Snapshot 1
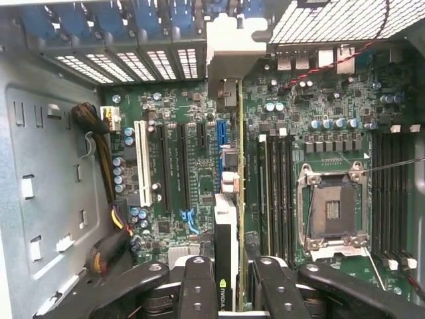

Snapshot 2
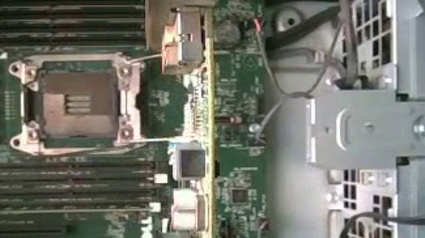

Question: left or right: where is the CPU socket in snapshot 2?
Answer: left

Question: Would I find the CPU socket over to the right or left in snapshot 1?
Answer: right

